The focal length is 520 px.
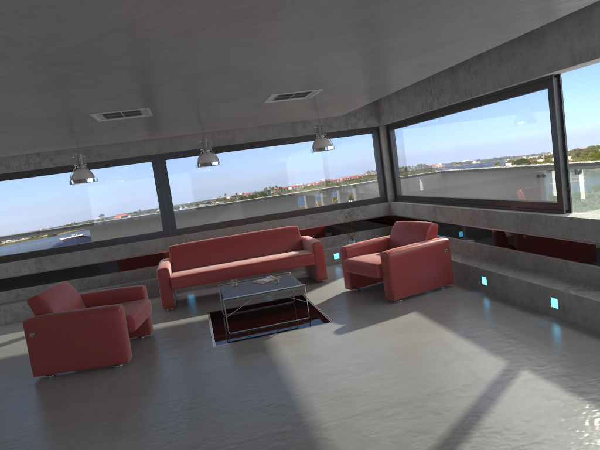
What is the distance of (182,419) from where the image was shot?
4.16 m

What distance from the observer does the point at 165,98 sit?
469 cm

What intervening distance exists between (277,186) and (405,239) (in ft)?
10.8

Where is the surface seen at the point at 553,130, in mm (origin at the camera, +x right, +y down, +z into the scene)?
(2750, -1020, 5638)

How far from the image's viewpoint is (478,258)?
7154 millimetres

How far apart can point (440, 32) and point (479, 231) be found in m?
4.12

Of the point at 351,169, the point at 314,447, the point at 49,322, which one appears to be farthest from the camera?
the point at 351,169

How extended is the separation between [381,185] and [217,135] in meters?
3.31

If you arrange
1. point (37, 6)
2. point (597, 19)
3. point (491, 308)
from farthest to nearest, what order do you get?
point (491, 308) > point (597, 19) > point (37, 6)

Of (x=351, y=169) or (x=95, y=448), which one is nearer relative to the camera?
(x=95, y=448)

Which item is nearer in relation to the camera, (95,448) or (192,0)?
(192,0)

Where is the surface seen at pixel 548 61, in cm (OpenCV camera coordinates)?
(256, -168, 536)

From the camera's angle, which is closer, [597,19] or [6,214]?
[597,19]

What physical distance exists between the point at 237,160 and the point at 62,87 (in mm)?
6018

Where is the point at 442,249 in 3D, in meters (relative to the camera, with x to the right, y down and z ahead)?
(1.88, 0.32, 6.87)

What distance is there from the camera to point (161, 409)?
439 cm

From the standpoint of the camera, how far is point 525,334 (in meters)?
4.92

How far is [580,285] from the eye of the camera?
5226mm

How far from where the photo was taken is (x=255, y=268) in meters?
8.00

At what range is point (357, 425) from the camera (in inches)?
144

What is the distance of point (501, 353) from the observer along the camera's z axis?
4.58 m

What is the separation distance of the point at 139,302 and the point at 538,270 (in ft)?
15.5

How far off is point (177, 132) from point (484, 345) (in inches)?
206
